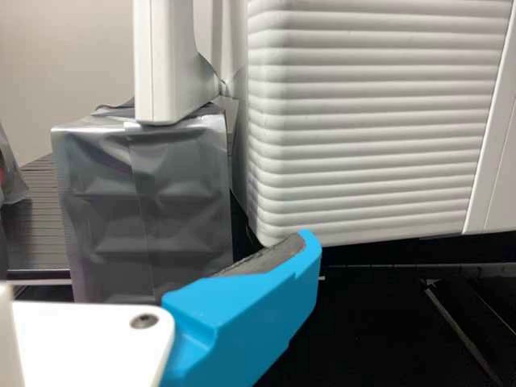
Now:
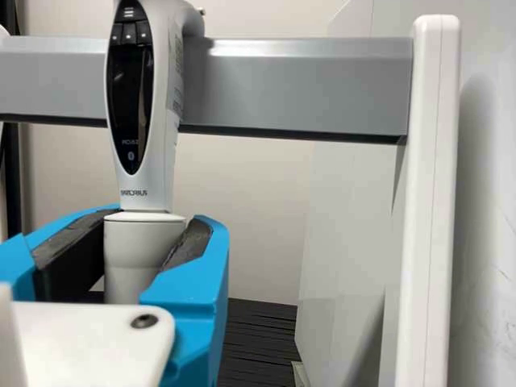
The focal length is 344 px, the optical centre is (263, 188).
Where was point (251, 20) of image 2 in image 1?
out of view
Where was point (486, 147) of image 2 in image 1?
out of view
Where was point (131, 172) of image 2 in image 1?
out of view
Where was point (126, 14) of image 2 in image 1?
out of view
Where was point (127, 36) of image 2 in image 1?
out of view
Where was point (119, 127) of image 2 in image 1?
out of view
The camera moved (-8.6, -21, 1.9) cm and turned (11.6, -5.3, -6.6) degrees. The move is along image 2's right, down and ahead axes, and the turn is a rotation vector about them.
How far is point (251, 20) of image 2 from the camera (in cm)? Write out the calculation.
In image 1: out of view, so can't triangulate
Estimated depth ~ 65.1 cm
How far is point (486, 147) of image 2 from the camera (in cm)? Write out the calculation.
In image 1: out of view, so can't triangulate
Estimated depth ~ 17.2 cm
